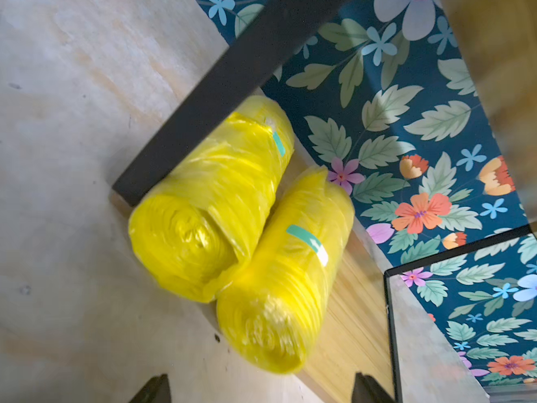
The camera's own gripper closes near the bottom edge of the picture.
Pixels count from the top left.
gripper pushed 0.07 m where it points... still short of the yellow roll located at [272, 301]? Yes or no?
No.
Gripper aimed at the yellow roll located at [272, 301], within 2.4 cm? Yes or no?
Yes.
